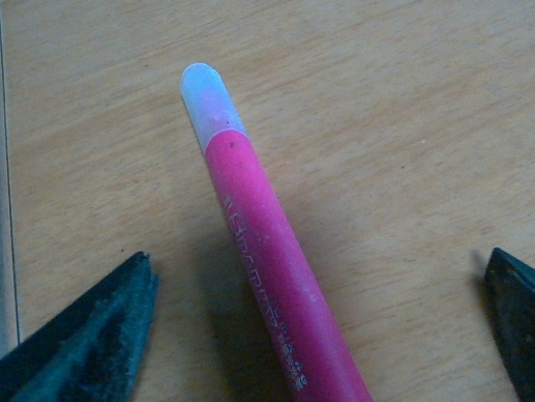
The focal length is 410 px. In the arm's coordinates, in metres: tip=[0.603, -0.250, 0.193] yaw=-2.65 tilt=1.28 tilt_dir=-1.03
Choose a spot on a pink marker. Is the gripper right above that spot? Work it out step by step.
Pink marker: at (265, 255)
Where the gripper would land: (310, 274)
Offset right in the image: about -0.010 m
Offset up in the image: about 0.003 m
Image right, in the arm's axes = (cos(yaw), sin(yaw)) = (cos(-2.65), sin(-2.65)) = (-0.882, -0.472)
Image up, in the arm's axes = (-sin(yaw), cos(yaw)) = (0.472, -0.882)
Move = offset right * image right + offset up * image up = -0.010 * (-0.882, -0.472) + 0.003 * (0.472, -0.882) = (0.010, 0.002) m
Goal = tip + move = (0.603, -0.250) + (0.010, 0.002) = (0.613, -0.248) m
Distance to move = sqrt(0.010^2 + 0.002^2) = 0.010 m
Lined up (within 0.02 m)? 0.010 < 0.02, so yes
